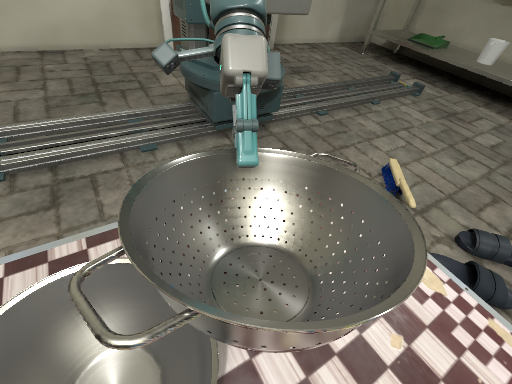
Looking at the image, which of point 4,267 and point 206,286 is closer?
point 206,286

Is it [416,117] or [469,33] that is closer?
[416,117]

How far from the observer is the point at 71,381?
329 mm

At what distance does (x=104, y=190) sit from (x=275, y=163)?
66.8cm

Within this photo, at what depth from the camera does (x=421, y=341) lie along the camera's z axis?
0.43 metres

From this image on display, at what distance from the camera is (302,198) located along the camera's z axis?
12.74 inches

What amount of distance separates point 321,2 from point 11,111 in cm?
238.9

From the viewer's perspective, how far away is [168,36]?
1670mm

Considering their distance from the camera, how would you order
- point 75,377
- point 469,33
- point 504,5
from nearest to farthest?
point 75,377 → point 504,5 → point 469,33

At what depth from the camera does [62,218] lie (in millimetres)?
684

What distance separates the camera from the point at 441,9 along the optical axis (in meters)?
2.21

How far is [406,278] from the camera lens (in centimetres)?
15.5

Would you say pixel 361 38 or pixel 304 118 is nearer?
pixel 304 118

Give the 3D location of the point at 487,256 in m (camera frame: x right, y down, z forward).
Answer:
(0.695, 0.194, 0.754)

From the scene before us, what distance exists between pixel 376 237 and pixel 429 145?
127.9 centimetres

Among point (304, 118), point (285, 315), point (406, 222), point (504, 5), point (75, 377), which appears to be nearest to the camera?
point (406, 222)

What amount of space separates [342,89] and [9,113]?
1699mm

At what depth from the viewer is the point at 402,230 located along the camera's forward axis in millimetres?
210

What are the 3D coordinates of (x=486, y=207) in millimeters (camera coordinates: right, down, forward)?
(876, 59, 956)

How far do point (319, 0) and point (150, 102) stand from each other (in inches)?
75.12

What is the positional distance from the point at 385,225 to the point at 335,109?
130.4cm

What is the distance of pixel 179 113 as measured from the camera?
1.15 meters

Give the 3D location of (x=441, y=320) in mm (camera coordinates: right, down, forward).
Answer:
(337, 234, 457)
